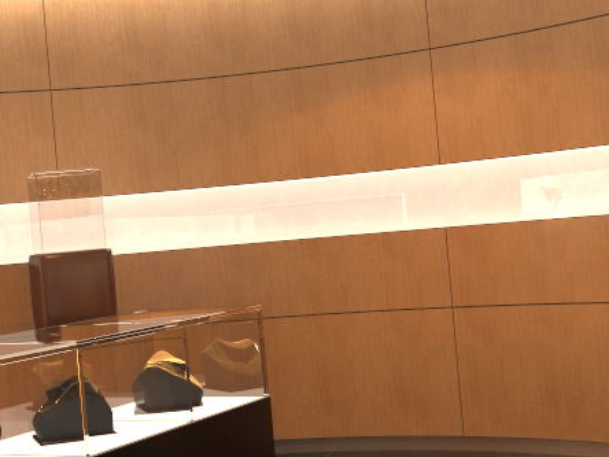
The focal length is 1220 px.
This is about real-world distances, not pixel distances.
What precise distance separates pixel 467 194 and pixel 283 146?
128cm

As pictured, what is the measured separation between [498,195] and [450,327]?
904mm

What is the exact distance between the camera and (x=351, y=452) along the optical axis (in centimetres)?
821

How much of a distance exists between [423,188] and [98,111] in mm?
2241

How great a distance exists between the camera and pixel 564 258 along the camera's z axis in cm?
751

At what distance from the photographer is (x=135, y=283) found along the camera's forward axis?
8231 millimetres

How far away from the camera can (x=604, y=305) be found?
7348mm

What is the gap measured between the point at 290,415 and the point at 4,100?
286 centimetres

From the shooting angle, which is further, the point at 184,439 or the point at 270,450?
the point at 270,450

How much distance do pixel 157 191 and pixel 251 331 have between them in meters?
3.52

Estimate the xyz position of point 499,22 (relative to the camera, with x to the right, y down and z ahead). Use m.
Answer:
(1.20, -1.27, 7.68)

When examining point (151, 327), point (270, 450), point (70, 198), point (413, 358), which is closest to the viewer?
point (151, 327)

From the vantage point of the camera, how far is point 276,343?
27.1 feet

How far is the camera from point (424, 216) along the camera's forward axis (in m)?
7.99

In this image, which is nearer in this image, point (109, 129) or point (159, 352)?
point (159, 352)

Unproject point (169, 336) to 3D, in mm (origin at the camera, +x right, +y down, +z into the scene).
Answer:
(-484, 389, 4335)

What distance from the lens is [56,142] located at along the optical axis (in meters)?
8.11

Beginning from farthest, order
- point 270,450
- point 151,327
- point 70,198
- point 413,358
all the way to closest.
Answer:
point 413,358
point 70,198
point 270,450
point 151,327

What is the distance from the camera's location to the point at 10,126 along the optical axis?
8.01 m

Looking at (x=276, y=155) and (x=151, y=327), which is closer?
(x=151, y=327)

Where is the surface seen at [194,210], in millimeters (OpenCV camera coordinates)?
(-756, -122, 8285)

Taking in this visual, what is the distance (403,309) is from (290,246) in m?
0.87

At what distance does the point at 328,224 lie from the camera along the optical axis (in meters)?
8.21
